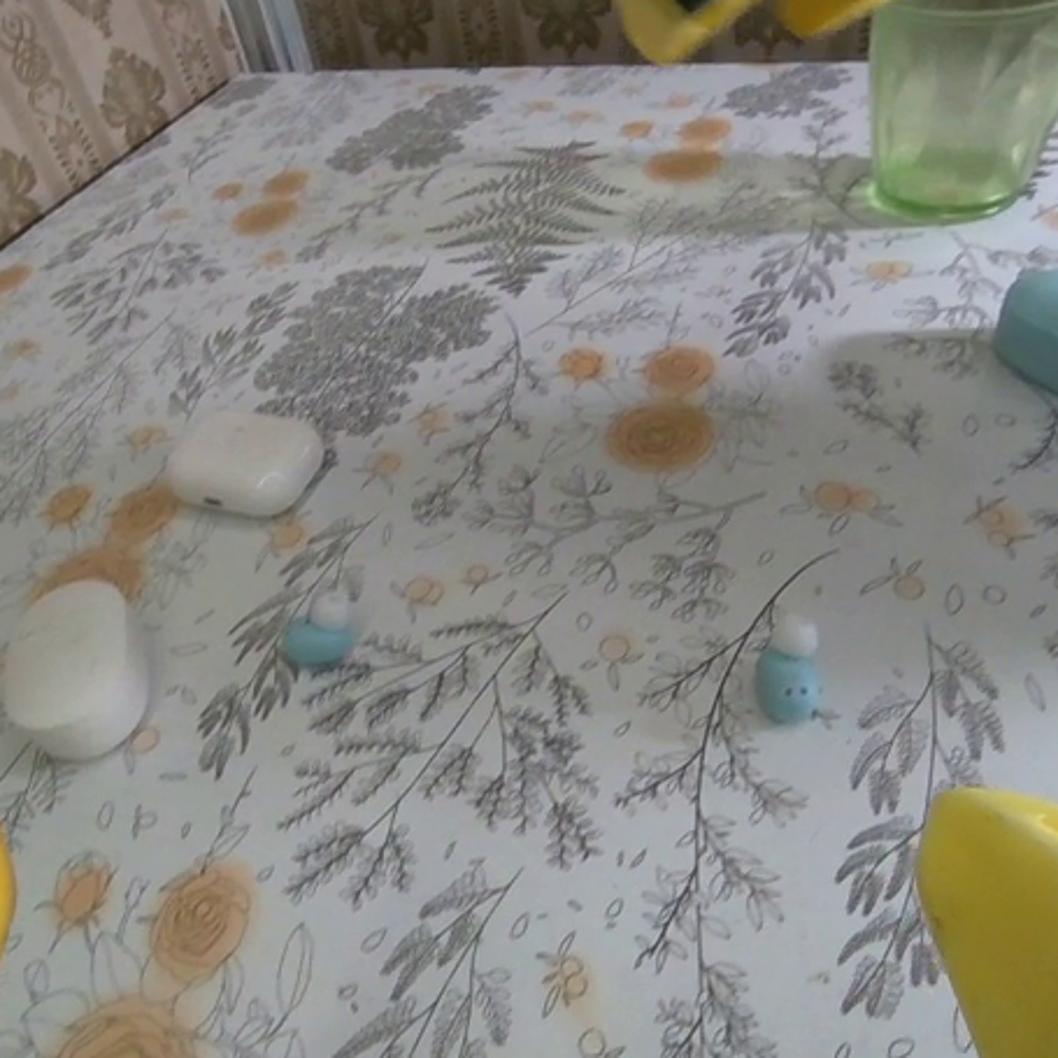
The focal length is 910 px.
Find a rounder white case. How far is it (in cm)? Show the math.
Location: (77, 666)
Edge pixels: (76, 582), (76, 759)
Apparent size = 759 − 582 = 177 px
Physical size ≈ 5.9 cm
Depth = focal length × physical size / apparent size = 910 × 5.9 / 177 = 30.3 cm
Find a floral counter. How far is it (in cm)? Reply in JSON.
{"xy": [624, 259], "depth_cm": 42.5}
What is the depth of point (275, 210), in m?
0.535
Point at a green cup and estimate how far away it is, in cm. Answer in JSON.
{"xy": [973, 84], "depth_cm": 35.1}
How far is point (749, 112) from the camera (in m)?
0.507
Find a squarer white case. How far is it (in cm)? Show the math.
Location: (245, 461)
Edge pixels: (170, 453), (315, 473)
Apparent size = √((315 − 170)² + (473 − 453)²) = 146 px
Physical size ≈ 5.9 cm
Depth = focal length × physical size / apparent size = 910 × 5.9 / 146 = 36.8 cm
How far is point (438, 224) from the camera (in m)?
0.485
